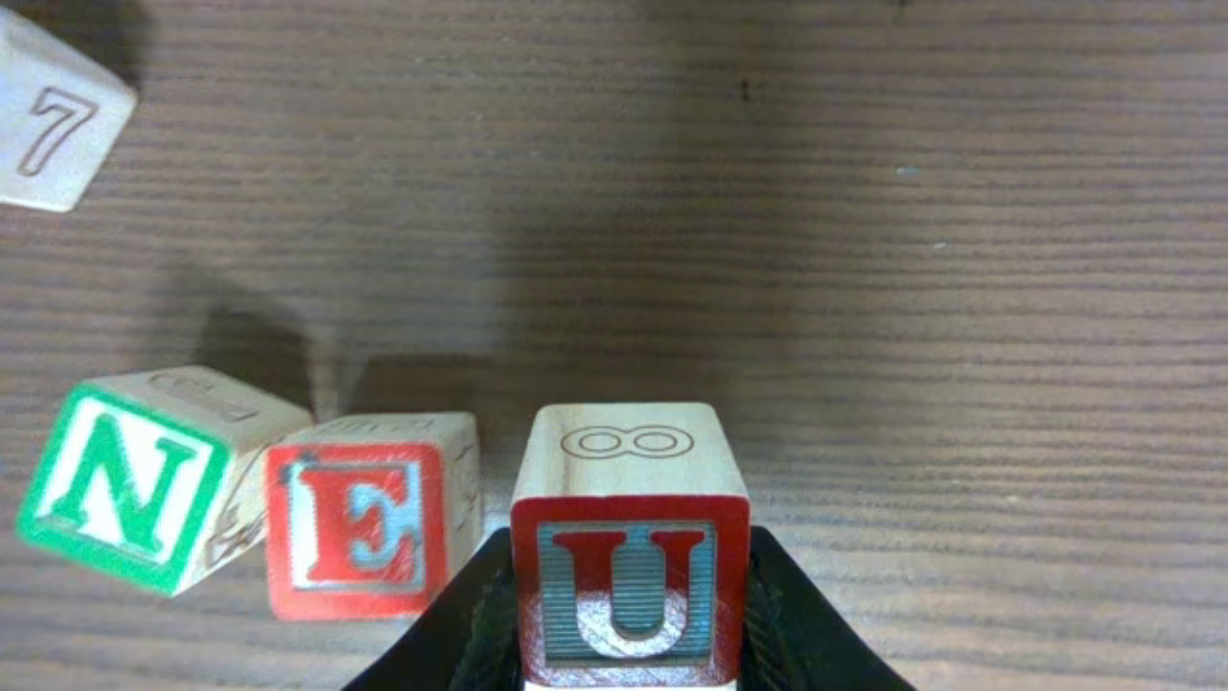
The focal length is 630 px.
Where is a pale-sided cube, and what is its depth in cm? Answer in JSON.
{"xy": [628, 500], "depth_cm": 7.5}
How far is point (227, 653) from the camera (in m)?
0.136
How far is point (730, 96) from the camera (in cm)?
13.2
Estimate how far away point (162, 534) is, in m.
0.104
